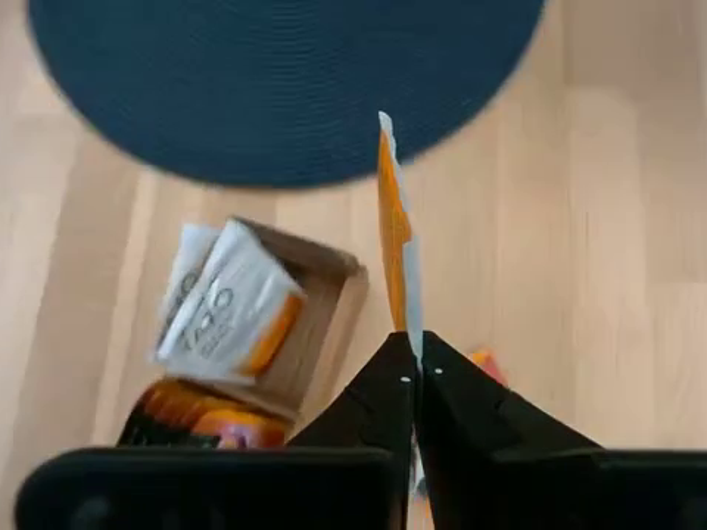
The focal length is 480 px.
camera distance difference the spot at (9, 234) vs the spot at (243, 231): 3.6 in
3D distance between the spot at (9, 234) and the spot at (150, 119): 4.6 in
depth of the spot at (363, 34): 13.0 in
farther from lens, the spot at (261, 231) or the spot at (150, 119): The spot at (150, 119)
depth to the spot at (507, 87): 12.5 in
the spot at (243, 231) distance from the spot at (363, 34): 7.5 in
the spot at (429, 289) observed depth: 11.4 in
